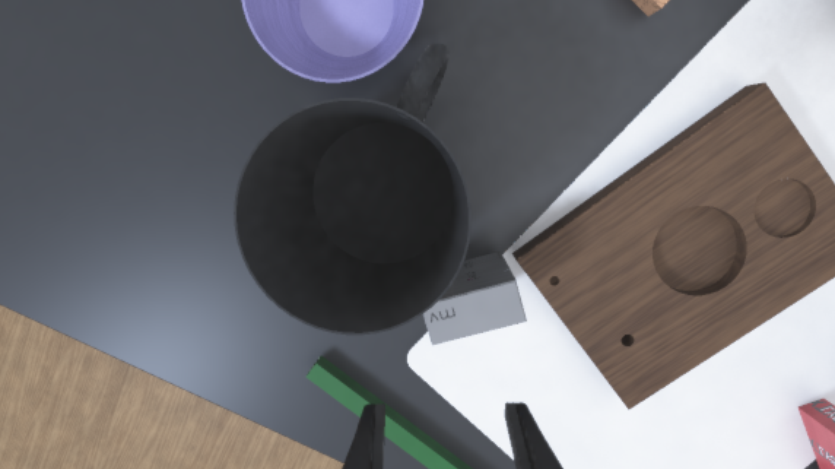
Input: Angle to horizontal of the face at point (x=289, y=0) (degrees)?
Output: 61
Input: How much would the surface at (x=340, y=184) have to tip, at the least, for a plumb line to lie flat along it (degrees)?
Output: 90
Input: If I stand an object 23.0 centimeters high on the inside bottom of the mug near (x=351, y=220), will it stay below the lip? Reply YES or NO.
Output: NO
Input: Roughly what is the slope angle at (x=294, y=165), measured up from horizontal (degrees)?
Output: 88
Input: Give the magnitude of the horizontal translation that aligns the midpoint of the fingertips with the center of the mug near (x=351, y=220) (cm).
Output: 5.2
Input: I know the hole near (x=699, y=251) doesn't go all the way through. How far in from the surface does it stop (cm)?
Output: 1.0
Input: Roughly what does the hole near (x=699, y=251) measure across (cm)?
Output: 5.1
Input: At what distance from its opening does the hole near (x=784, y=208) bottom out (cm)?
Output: 0.4
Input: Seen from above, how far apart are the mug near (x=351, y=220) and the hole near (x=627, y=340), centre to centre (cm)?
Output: 16.3
